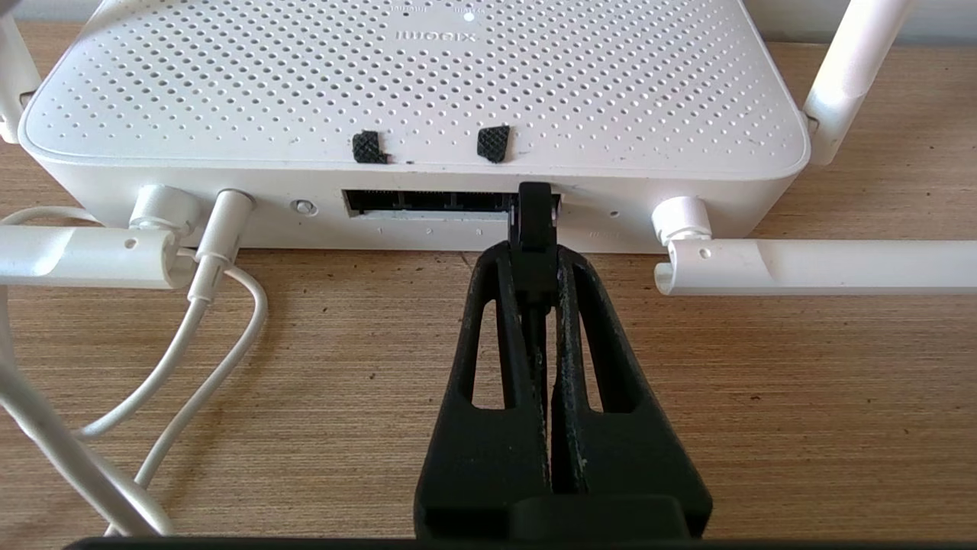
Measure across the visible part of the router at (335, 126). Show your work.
Actual span ≈ 19.7 cm
Opposite edges: (20, 126), (807, 126)
Span in the image = 807 − 20 = 787 px
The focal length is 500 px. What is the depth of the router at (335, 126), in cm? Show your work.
Depth = focal length × actual span ÷ span in the image = 500 × 19.7 ÷ 787 = 12.5 cm
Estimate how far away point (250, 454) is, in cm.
11.5
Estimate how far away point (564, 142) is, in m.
0.122
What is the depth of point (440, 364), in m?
0.128
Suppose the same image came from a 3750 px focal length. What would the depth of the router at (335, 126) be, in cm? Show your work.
Depth = focal length × actual span ÷ span in the image = 3750 × 19.7 ÷ 787 = 93.9 cm
